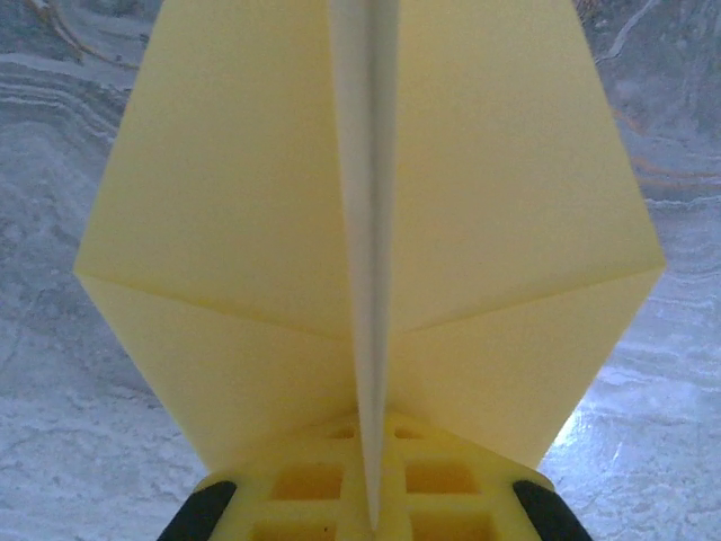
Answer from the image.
Looking through the camera, the paper plane seen at (238,249) is about 2.7 inches away.
The paper plane seen at (238,249) and pixel (588,303) sit about 2.3 inches from each other.
Weighing pixel (631,28) against pixel (588,303) for camera distance, the nearer is pixel (588,303).
The direct distance between pixel (550,411) and pixel (516,327) works out to 0.9 inches.
As for pixel (125,65) and pixel (179,38), the farther away is pixel (125,65).
The 3D distance between pixel (631,28) and pixel (179,38) comes to 3.7 inches.
In this photo, of pixel (15,413) and pixel (516,327), the one closer to the camera is pixel (516,327).
